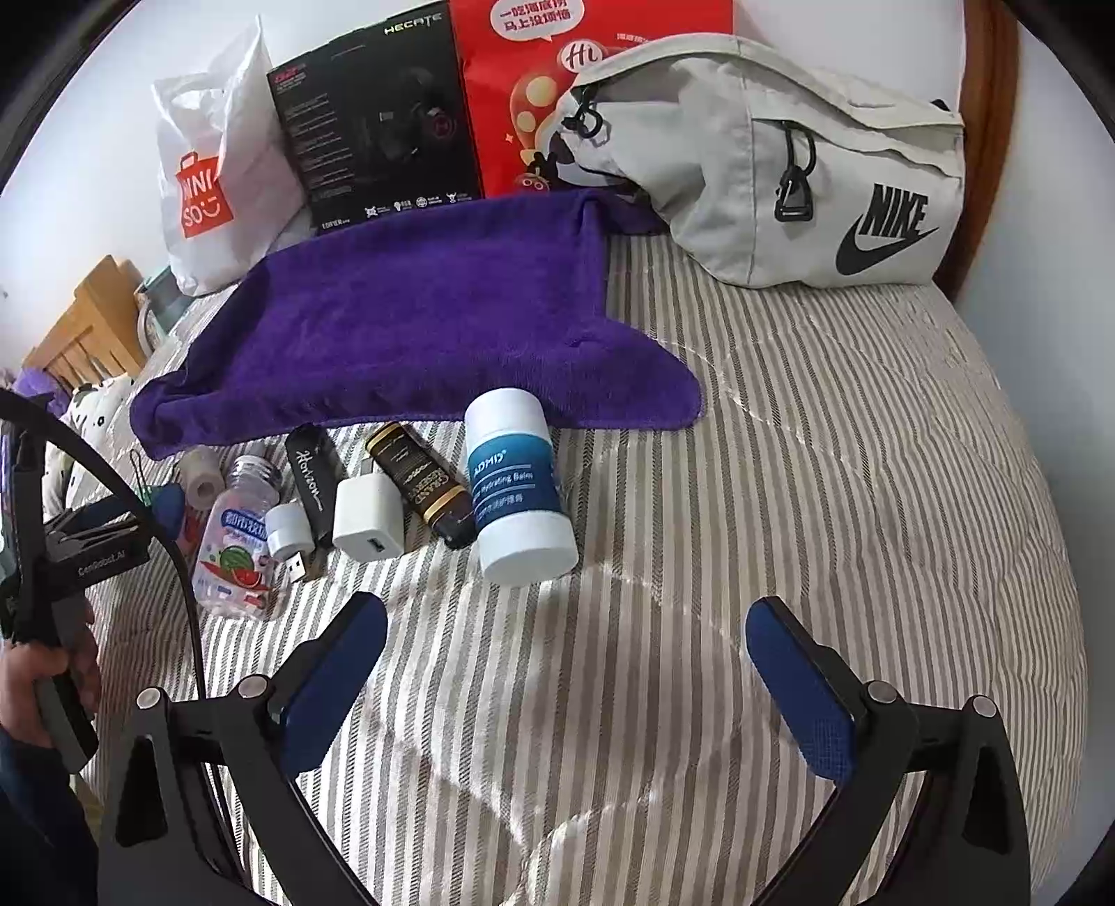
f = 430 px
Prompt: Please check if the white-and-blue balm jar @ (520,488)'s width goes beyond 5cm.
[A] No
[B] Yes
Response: A

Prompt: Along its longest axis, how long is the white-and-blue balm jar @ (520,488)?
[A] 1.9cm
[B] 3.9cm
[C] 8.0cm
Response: C

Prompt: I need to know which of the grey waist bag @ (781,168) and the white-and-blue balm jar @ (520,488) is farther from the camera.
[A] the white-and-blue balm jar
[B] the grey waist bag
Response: B

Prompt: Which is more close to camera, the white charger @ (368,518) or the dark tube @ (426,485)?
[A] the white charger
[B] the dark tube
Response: A

